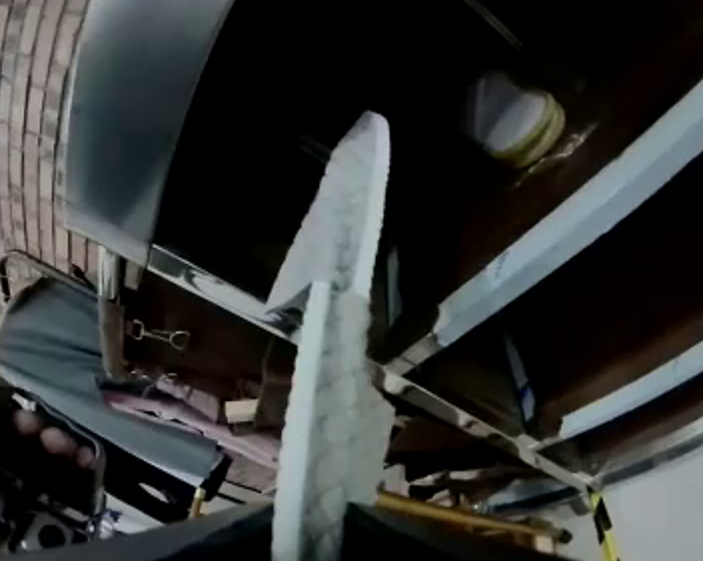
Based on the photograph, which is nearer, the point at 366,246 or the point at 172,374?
the point at 366,246

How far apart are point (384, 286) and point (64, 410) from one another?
0.61 metres

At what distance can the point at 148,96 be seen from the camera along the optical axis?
13.5cm

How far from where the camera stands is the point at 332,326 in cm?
9.2

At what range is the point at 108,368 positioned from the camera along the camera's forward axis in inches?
11.60

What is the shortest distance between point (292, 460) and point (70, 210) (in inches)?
9.22

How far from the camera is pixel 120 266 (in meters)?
0.22

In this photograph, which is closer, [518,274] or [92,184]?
[92,184]

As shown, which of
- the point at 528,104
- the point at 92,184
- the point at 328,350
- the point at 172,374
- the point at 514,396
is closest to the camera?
the point at 328,350

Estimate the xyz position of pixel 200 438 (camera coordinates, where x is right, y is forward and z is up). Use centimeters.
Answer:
(-26.6, 43.9, -27.0)

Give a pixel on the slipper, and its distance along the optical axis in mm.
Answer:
(322, 444), 78 mm

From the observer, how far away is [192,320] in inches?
10.78

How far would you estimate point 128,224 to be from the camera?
17.9 cm

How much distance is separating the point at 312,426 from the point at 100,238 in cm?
21.8

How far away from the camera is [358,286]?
0.332 ft

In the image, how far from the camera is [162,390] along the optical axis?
509 millimetres

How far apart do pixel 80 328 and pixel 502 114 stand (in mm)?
818

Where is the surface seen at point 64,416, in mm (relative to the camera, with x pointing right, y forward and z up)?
(-542, 381, -227)
